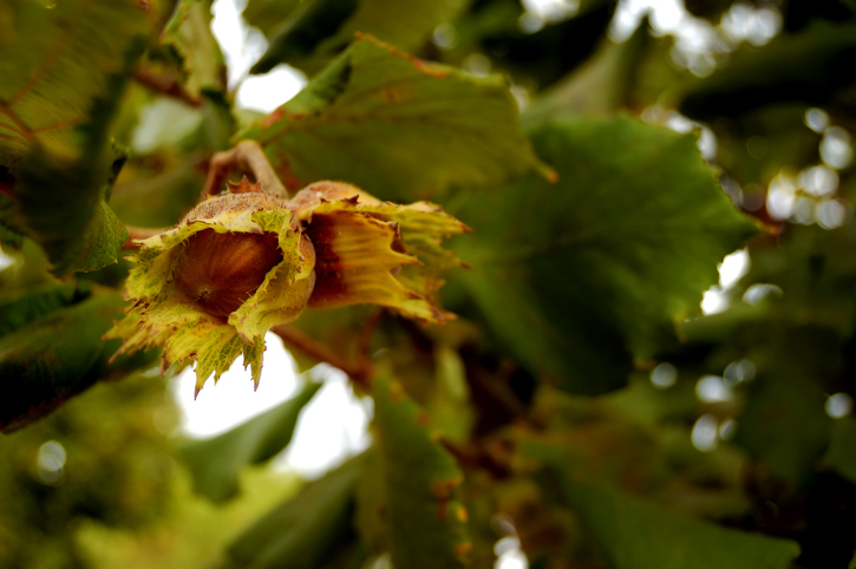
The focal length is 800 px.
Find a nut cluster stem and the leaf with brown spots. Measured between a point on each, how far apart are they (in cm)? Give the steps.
Nut cluster stem: pixel (244, 163), depth ≈ 12.0 cm
Leaf with brown spots: pixel (396, 128), depth ≈ 13.6 cm
Gap in the image plane ≈ 2.4 cm
Depth gap = 13.6 − 12.0 = 1.6 cm
Distance = √(gap in the image plane² + depth gap²) = √(2.4² + 1.6²) = 2.9 cm
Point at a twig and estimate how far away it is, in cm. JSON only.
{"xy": [324, 353], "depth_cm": 17.0}
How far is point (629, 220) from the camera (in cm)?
15.6
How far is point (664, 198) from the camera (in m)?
0.15
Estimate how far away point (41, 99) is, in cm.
8.7
